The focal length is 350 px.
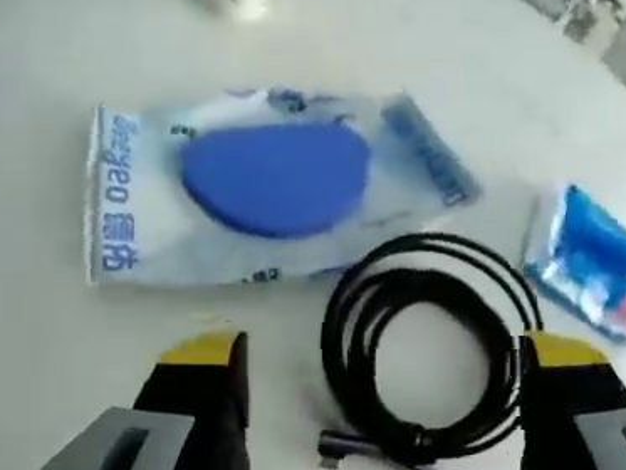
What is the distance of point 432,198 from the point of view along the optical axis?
197 mm

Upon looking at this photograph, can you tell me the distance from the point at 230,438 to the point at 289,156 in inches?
5.84

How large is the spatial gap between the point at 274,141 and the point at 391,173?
0.072 m

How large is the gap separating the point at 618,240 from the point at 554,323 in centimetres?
8.0

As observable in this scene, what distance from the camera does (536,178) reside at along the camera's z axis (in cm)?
25.8

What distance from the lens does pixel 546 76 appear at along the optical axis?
39.9cm

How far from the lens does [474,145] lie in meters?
0.259

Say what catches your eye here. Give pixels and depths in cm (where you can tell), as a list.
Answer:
- blue wet-wipe pack [267, 188]: 18.1 cm
- small blue packet [603, 259]: 19.6 cm
- coiled black cable [425, 348]

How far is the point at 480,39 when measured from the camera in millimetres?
395

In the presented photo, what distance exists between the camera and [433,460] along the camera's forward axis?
12.2cm

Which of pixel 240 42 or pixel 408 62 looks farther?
pixel 408 62

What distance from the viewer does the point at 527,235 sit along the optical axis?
0.220 m

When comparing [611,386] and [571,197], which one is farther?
[571,197]

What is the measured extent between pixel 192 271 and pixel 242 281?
0.024 m

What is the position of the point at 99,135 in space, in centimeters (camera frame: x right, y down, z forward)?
(-11.2, -4.5, 15.5)

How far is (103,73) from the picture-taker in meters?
0.209

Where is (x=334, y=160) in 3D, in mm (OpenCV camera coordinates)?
(12, -42, 200)

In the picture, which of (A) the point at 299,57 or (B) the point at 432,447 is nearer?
(B) the point at 432,447
